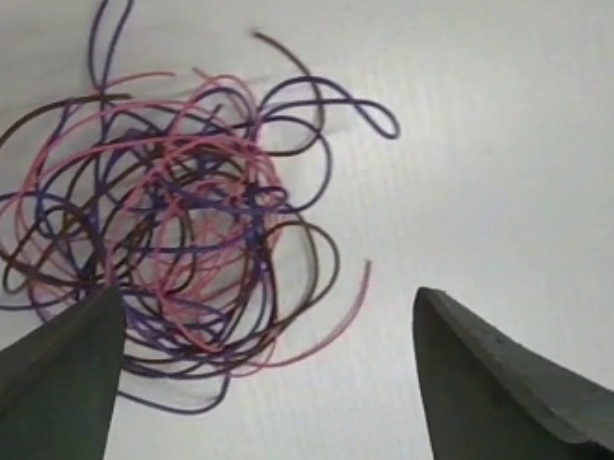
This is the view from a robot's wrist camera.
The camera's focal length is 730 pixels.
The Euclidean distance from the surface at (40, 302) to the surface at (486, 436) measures twenty-one centimetres.
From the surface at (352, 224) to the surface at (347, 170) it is two centimetres.
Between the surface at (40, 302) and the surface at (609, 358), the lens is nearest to the surface at (40, 302).
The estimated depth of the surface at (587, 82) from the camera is thirty-one centimetres.
